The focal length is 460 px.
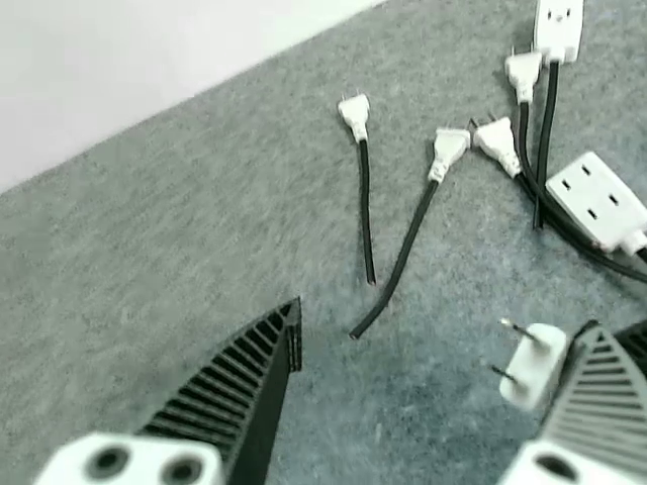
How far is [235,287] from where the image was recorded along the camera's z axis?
0.33 meters

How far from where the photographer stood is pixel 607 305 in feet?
0.77

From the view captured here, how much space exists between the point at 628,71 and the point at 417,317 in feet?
0.70

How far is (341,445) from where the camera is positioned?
24.8 cm

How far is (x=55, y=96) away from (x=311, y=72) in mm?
240

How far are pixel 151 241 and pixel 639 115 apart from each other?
1.174 feet

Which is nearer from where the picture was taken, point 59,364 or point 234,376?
point 234,376

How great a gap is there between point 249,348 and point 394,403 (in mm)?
163

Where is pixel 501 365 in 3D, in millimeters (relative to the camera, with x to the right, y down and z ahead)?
(94, 64, 239)

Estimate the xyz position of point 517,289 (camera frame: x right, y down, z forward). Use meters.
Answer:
(0.108, 0.026, 0.255)

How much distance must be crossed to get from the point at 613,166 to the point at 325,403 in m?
0.22

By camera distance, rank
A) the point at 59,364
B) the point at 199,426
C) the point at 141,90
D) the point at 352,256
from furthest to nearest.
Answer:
the point at 141,90 > the point at 59,364 > the point at 352,256 > the point at 199,426

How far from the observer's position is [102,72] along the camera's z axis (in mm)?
418

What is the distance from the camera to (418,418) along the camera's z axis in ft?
0.79

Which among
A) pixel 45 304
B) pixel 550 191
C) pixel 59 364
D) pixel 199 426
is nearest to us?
pixel 199 426

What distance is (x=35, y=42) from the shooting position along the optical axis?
38.3cm

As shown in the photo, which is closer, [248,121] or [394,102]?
[394,102]

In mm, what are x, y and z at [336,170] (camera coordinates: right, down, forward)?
(10, -55, 345)

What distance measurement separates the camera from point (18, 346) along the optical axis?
374mm

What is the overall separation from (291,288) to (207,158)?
0.16m

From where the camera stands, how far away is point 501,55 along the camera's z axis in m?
0.34

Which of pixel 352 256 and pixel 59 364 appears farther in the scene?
pixel 59 364

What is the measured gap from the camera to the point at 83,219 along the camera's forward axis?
0.42 metres
